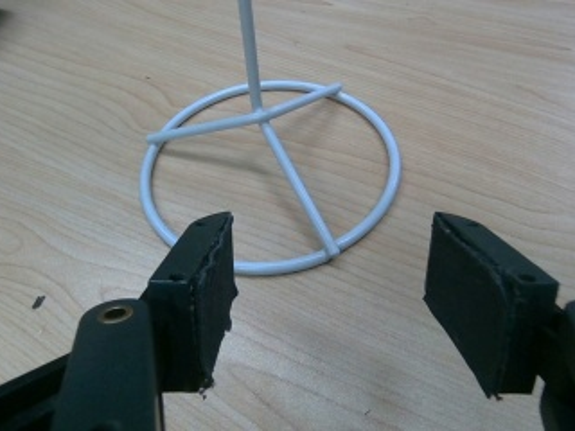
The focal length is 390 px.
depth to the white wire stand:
214 millimetres
